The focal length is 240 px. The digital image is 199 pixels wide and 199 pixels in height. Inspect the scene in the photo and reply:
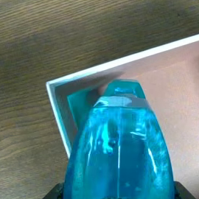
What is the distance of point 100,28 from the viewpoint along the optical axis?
24.7 cm

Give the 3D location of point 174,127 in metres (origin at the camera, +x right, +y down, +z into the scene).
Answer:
(0.075, 0.028, 0.234)

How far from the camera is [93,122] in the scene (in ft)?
0.28

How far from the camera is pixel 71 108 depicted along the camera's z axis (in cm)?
18.5

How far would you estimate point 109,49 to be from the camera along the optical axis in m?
0.24

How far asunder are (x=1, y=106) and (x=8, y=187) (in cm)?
7.9

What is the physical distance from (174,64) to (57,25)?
12.4cm

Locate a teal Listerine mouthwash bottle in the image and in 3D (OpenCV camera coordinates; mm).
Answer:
(116, 154), at (6, 18, 77)

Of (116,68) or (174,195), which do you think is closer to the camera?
(174,195)

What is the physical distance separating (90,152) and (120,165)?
1.1cm

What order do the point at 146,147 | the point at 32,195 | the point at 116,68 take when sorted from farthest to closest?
the point at 32,195, the point at 116,68, the point at 146,147

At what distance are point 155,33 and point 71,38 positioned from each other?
0.281 feet

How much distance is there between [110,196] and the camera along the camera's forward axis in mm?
72

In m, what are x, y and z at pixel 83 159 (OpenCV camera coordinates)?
(-0.005, 0.020, 0.079)

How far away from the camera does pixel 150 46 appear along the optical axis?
9.61 inches

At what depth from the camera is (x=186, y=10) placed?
24.7 centimetres

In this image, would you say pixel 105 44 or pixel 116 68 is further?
pixel 105 44

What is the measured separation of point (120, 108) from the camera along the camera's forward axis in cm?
8.5
